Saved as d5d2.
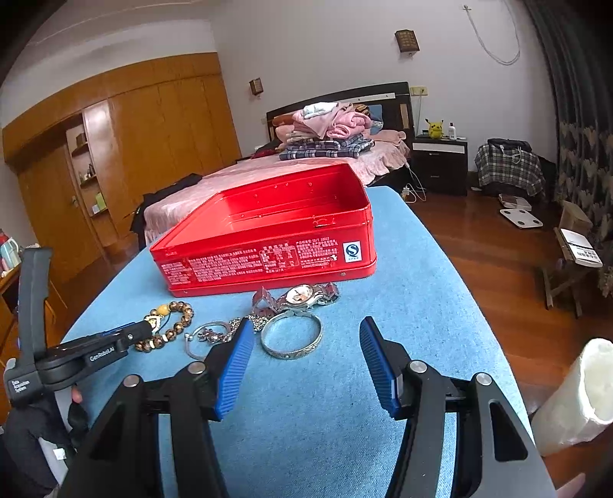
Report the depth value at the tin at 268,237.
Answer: About 204 mm.
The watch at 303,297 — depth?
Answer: About 198 mm.
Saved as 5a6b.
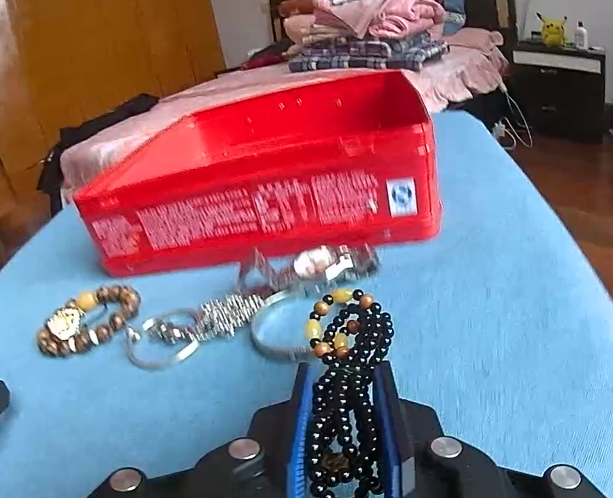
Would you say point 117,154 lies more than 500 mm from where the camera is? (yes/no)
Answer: Yes.
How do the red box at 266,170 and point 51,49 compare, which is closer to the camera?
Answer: The red box at 266,170.
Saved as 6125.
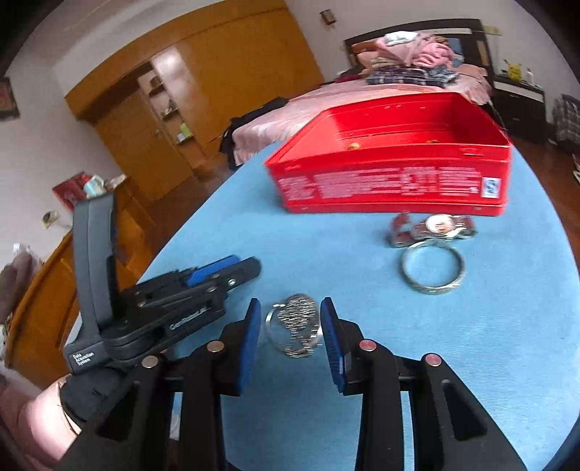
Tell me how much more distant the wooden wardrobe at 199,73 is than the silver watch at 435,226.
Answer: About 2030 mm.
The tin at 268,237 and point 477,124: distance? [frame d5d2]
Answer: About 2350 mm.
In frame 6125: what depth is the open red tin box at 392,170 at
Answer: About 163 mm.
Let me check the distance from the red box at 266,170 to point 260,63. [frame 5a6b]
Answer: About 2508 mm.
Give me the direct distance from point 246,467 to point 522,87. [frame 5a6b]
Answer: About 2090 mm.
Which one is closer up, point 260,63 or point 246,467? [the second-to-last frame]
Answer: Point 246,467.
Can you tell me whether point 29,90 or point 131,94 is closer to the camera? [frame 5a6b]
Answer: Point 29,90.
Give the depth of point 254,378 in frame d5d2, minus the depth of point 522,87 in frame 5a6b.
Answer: -1487 mm.
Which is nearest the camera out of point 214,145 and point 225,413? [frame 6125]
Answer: Point 225,413.
